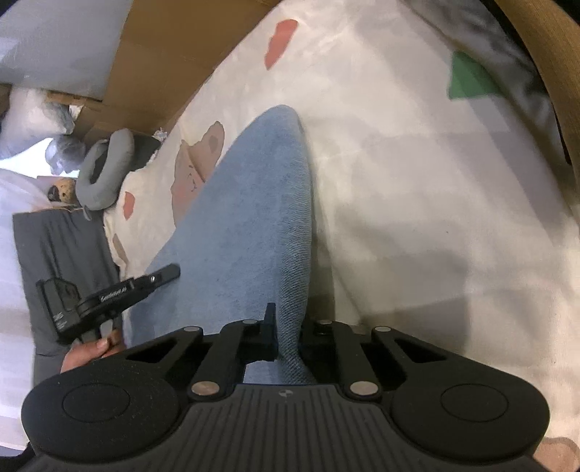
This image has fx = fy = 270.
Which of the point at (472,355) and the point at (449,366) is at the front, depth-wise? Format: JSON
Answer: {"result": "point at (449,366)"}
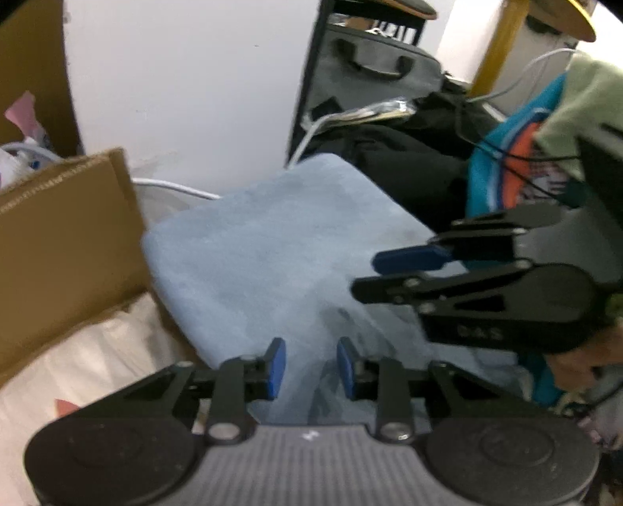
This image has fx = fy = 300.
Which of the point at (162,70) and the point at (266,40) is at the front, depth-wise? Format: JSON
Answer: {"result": "point at (162,70)"}
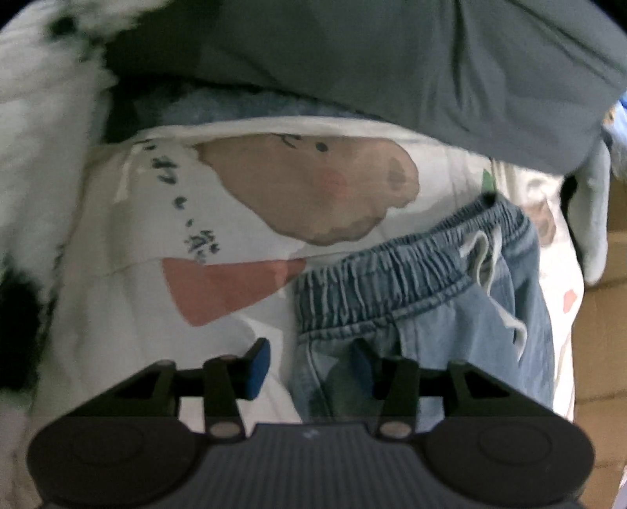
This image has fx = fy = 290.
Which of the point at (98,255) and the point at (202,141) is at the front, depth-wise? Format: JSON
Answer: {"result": "point at (98,255)"}
